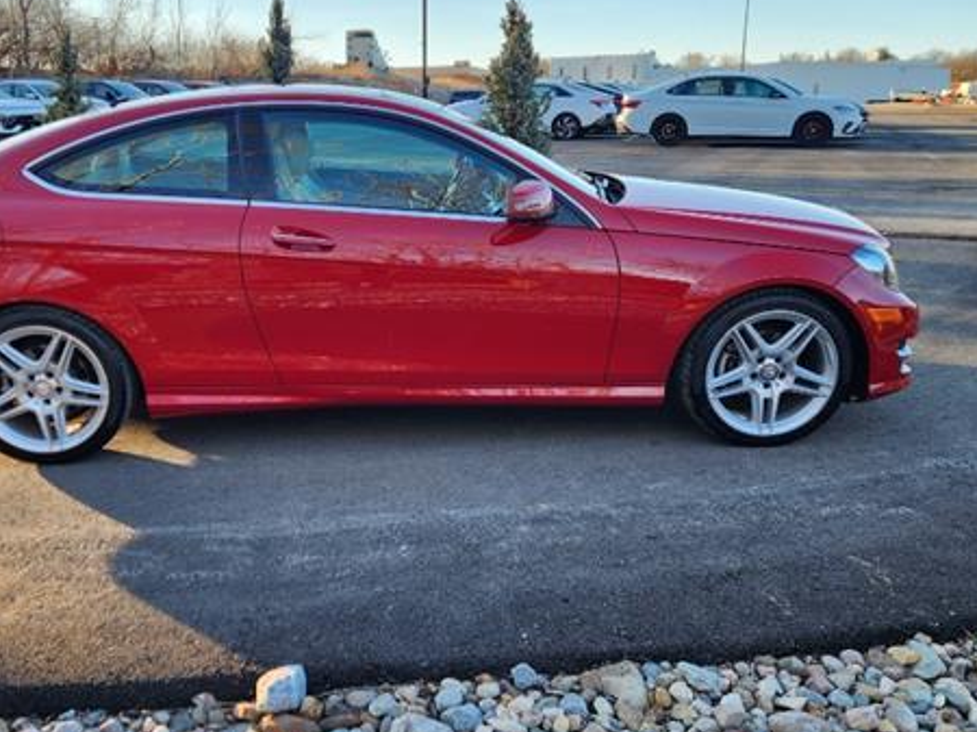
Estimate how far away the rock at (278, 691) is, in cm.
247.7
